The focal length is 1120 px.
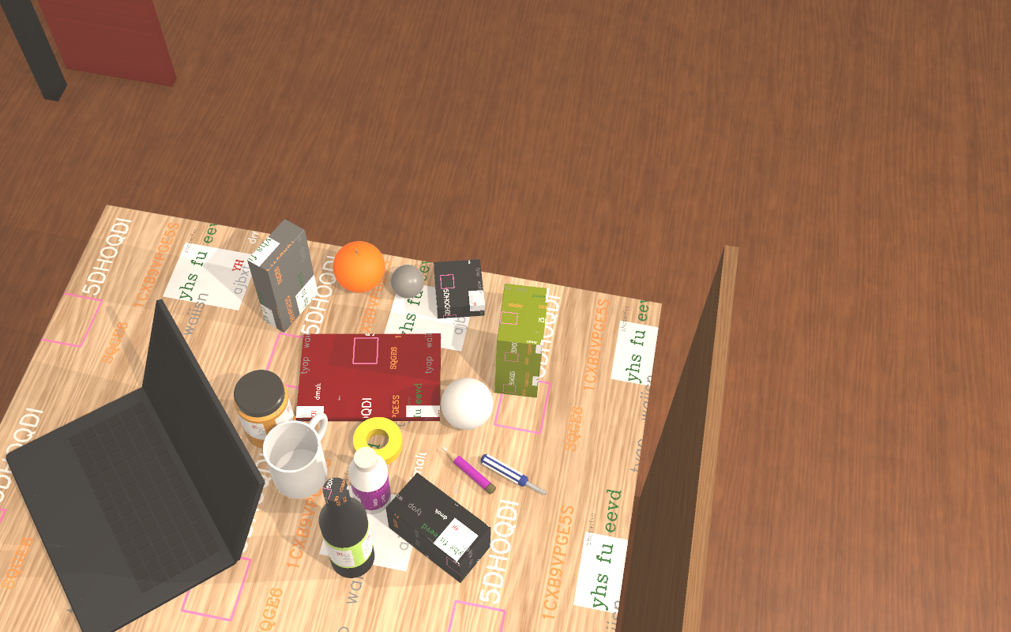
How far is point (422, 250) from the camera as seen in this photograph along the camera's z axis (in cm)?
273.1

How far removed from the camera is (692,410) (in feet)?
5.394

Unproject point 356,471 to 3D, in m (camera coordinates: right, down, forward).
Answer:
(-0.195, 0.203, 1.459)

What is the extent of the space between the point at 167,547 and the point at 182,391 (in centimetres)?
21.1

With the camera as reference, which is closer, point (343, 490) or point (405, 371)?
point (343, 490)

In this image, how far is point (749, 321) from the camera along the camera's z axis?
8.693ft

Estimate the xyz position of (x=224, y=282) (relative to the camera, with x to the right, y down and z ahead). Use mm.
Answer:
(-437, -52, 1740)

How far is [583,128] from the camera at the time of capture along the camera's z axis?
295.2 cm

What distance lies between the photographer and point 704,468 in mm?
1421

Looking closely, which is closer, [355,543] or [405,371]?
[355,543]

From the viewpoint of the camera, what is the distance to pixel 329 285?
5.717 ft

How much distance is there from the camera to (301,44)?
10.115 ft

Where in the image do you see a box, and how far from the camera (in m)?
(438, 527), 1.461 m

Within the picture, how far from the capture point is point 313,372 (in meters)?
1.649

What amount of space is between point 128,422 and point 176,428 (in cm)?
9.3

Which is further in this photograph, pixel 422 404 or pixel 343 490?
pixel 422 404

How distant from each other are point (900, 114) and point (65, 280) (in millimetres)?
2187

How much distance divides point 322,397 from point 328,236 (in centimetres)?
117.2
